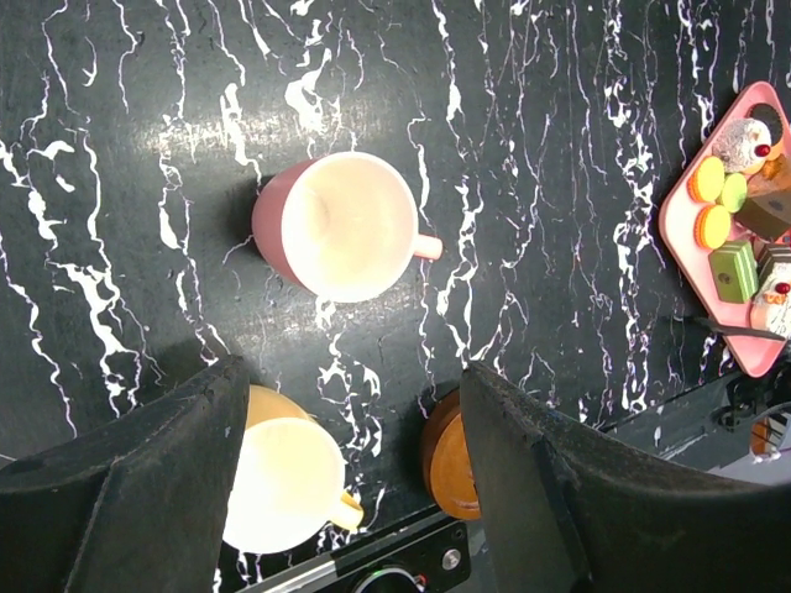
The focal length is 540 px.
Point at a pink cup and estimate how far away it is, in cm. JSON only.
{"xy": [338, 240], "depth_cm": 37.4}
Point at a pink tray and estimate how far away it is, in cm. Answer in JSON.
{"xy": [757, 351], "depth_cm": 65.0}
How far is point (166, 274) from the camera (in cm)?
35.3
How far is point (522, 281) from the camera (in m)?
0.486
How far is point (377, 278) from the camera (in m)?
0.310
